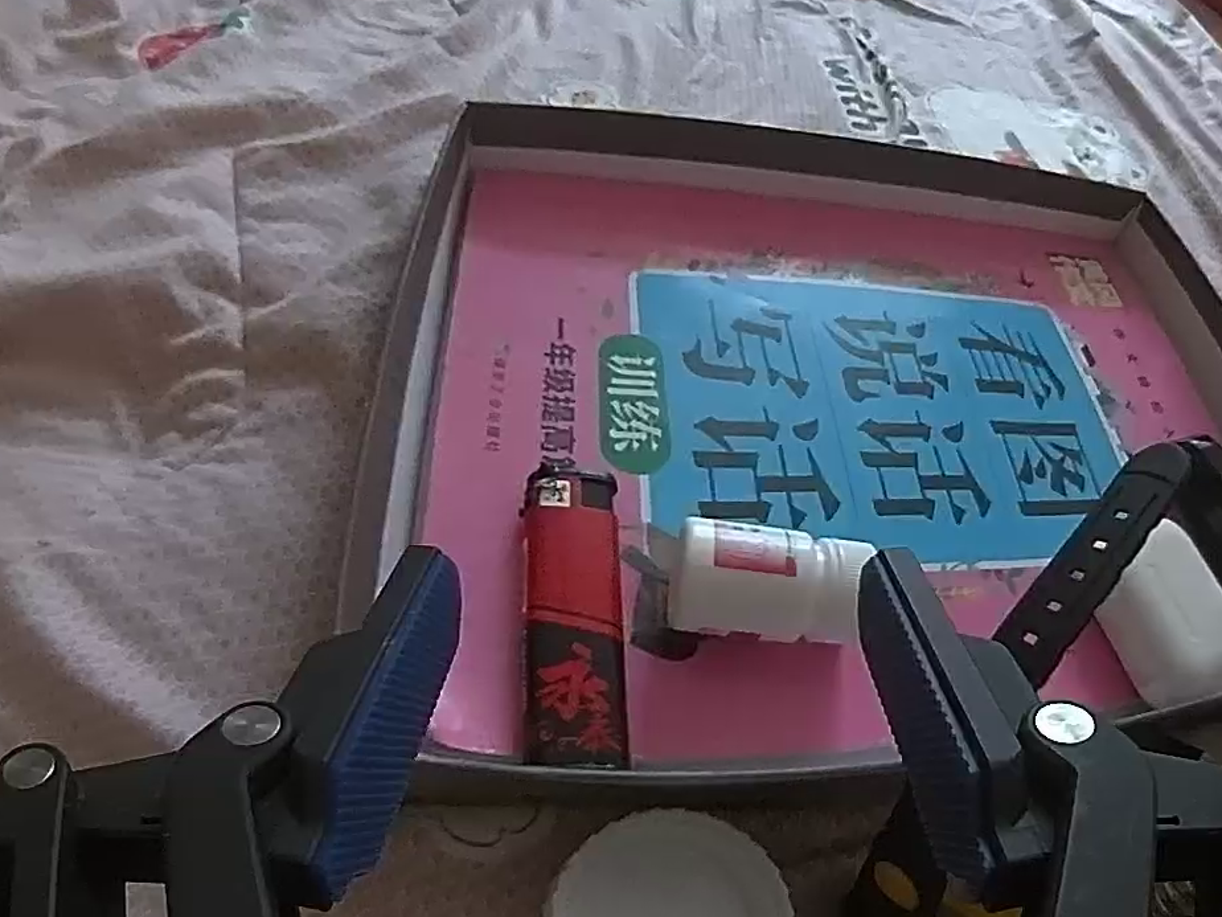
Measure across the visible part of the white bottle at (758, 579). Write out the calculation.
Actual size ≈ 2.5 cm
Edge pixels: (751, 635), (766, 527)
Size in the image = √((766 - 751)² + (635 - 527)²) = 109 px
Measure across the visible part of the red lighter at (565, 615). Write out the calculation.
Actual size ≈ 2.3 cm
Edge pixels: (524, 616), (623, 615)
Size in the image = √((623 - 524)² + (616 - 615)²) = 99 px
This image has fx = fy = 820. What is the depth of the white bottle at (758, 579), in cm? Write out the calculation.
Depth = focal length × actual size / size in the image = 820 × 2.5 / 109 = 18.8 cm
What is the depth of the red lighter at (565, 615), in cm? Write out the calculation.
Depth = focal length × actual size / size in the image = 820 × 2.3 / 99 = 19.1 cm
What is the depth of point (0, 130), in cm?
26.4
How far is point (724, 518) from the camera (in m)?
0.217
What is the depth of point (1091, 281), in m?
0.321
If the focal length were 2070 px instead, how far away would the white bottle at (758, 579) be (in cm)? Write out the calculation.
Depth = focal length × actual size / size in the image = 2070 × 2.5 / 109 = 47.5 cm
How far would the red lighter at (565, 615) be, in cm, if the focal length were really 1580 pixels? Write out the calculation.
Depth = focal length × actual size / size in the image = 1580 × 2.3 / 99 = 36.7 cm
